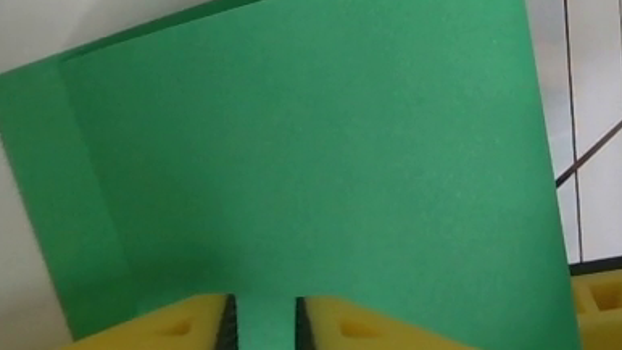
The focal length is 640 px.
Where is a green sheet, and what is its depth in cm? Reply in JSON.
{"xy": [327, 129], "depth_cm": 9.9}
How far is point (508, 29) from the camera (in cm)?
10.8
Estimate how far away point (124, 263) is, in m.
0.092
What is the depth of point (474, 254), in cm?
10.9
